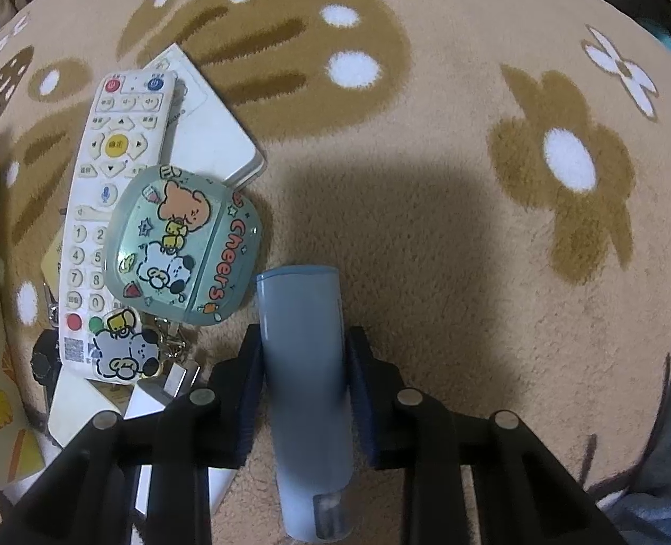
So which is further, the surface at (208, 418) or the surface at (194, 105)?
The surface at (194, 105)
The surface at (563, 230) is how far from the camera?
12.4 centimeters
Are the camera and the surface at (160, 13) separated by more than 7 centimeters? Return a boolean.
True
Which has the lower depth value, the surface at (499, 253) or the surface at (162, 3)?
The surface at (499, 253)
